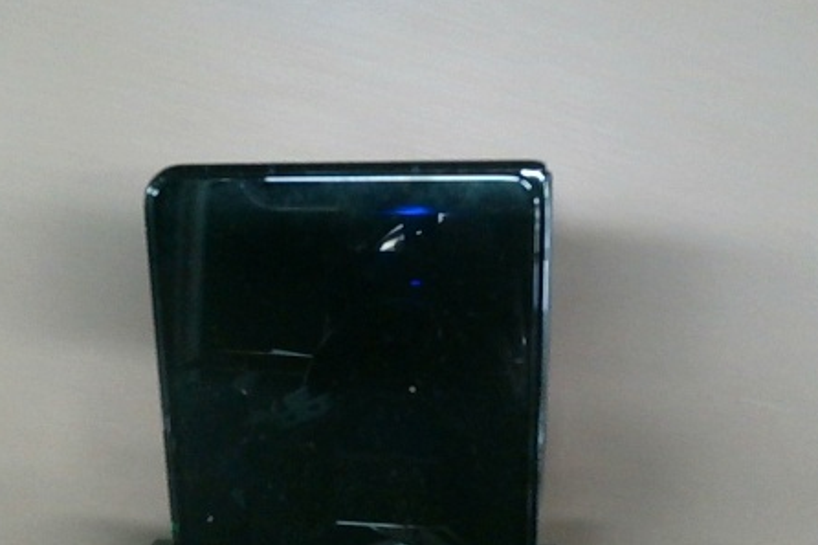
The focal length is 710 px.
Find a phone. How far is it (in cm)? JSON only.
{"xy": [351, 312], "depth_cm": 12.5}
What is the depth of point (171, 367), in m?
0.131
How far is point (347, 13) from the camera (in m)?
0.154
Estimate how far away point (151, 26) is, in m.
0.155
